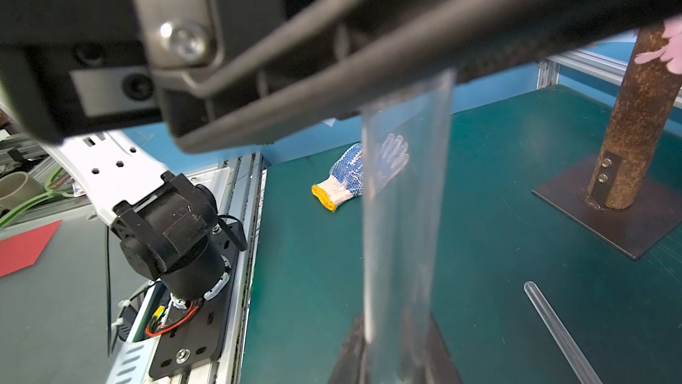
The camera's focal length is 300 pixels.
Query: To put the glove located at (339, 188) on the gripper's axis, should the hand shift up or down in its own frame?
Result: down
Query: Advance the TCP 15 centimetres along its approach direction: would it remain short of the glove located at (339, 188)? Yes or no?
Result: yes
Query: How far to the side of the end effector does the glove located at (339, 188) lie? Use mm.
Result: left: 85 millimetres
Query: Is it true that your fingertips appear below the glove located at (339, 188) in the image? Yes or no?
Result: yes
